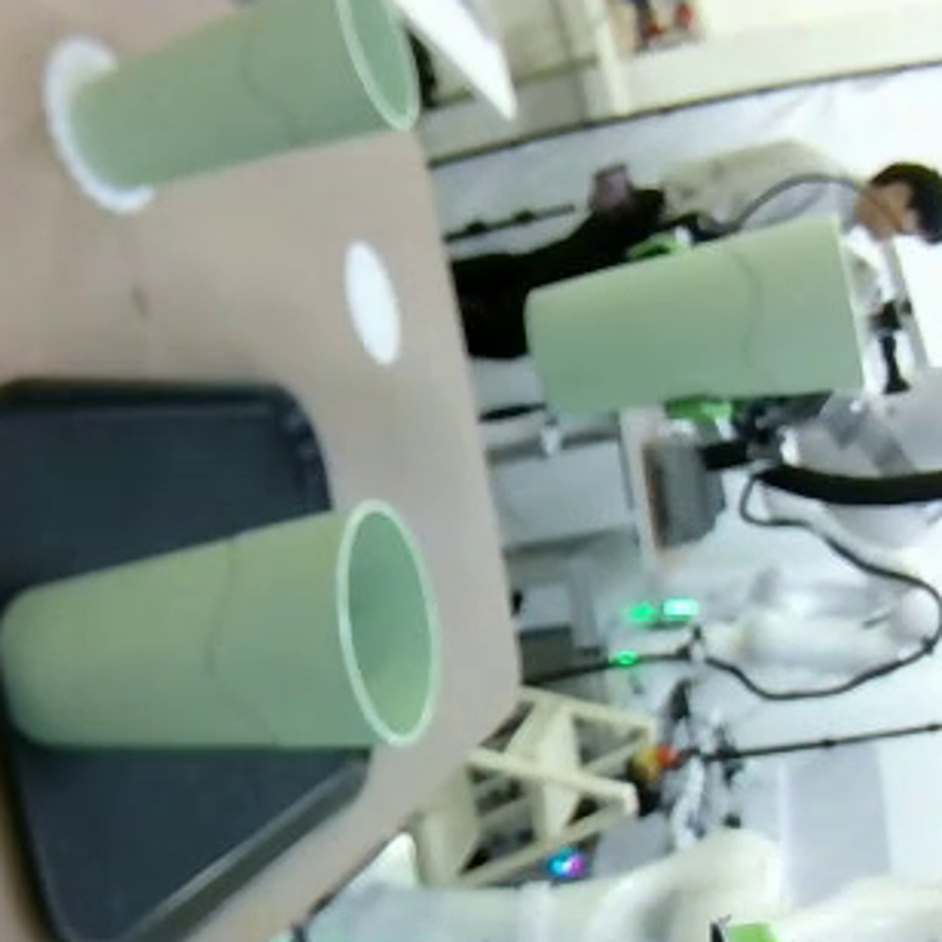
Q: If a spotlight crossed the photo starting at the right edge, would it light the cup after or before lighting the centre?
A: after
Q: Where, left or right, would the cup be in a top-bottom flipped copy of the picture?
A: left
